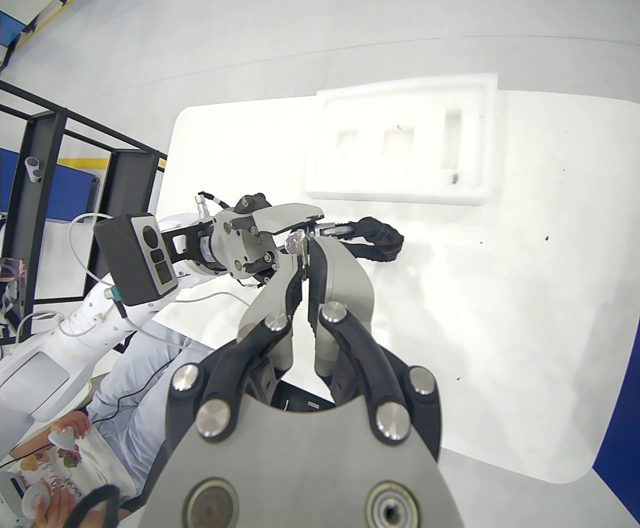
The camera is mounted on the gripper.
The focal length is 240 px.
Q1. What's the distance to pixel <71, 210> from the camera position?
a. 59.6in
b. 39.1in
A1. a

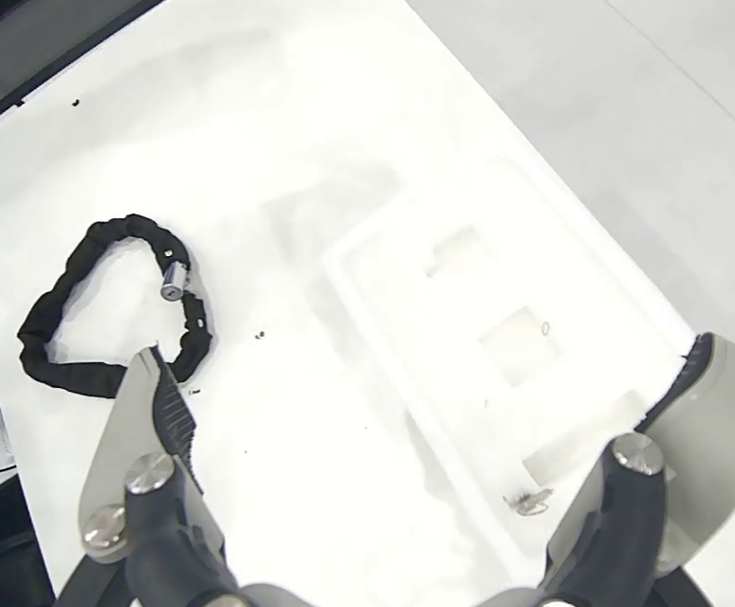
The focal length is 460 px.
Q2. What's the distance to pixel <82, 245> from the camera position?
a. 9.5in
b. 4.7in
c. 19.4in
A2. c

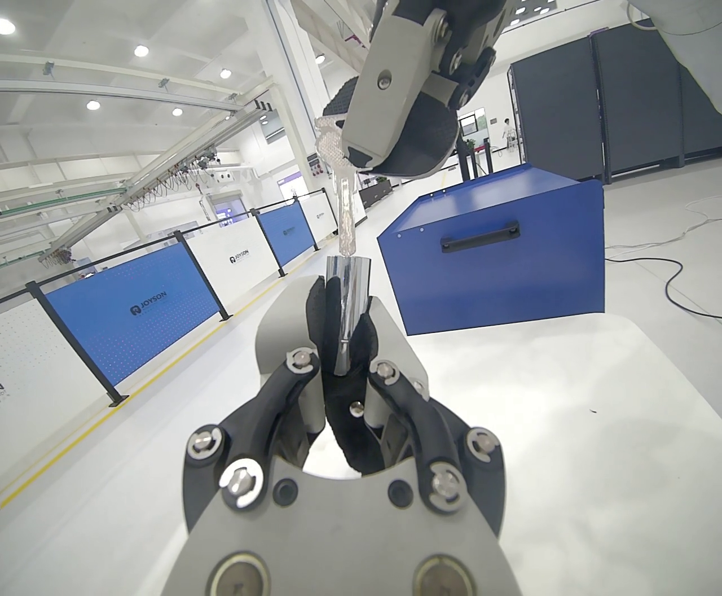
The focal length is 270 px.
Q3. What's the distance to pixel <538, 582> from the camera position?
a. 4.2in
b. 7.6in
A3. b

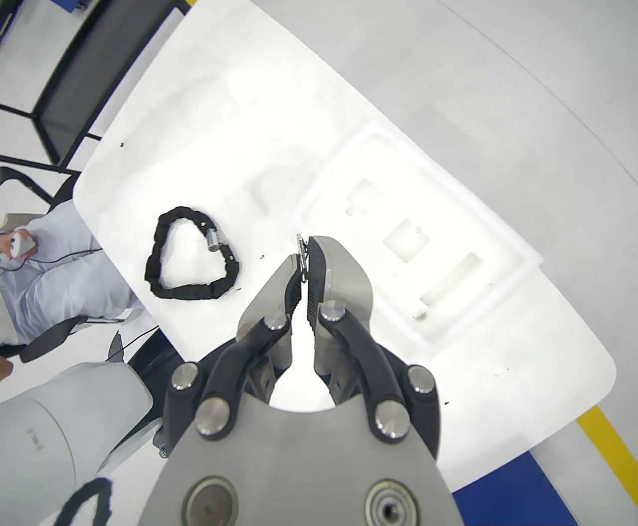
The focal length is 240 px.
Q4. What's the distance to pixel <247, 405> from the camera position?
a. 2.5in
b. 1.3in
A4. a

